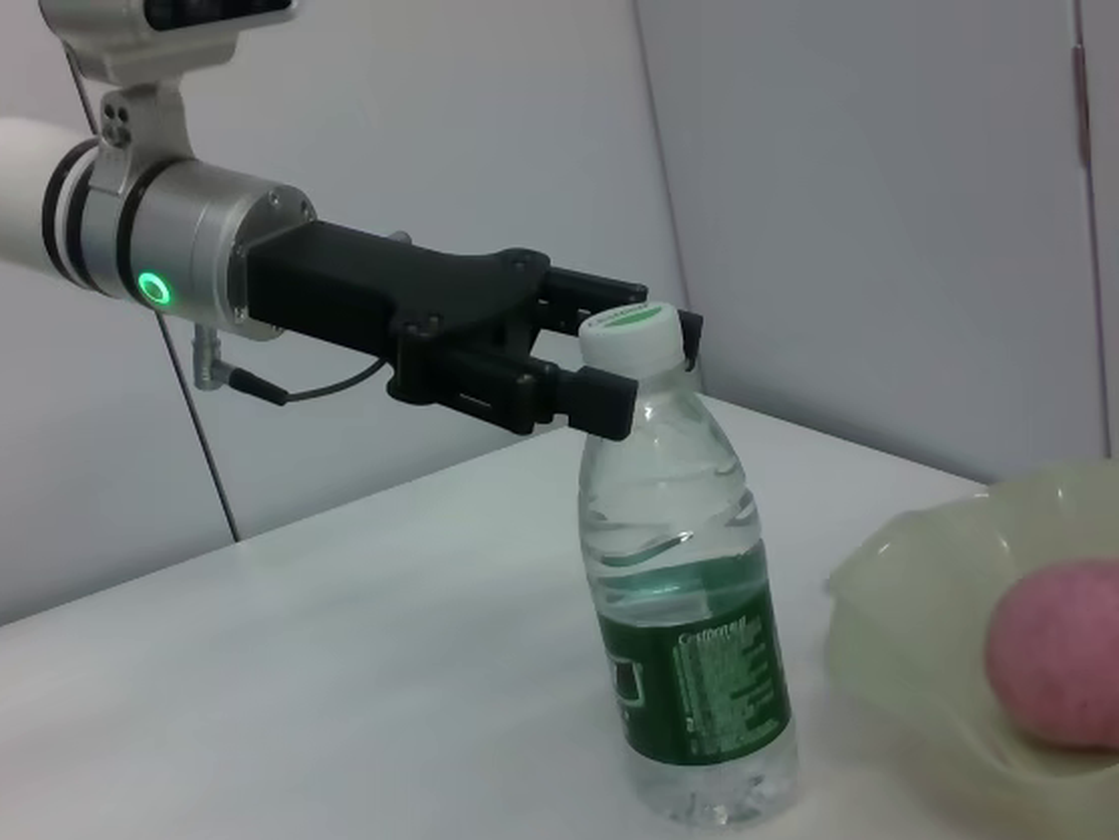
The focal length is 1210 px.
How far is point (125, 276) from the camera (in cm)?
40.6
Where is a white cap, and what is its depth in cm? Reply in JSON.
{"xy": [639, 342], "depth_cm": 36.6}
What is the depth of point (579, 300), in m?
0.397
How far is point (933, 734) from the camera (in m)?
0.381
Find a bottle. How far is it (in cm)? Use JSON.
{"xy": [669, 527], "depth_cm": 37.5}
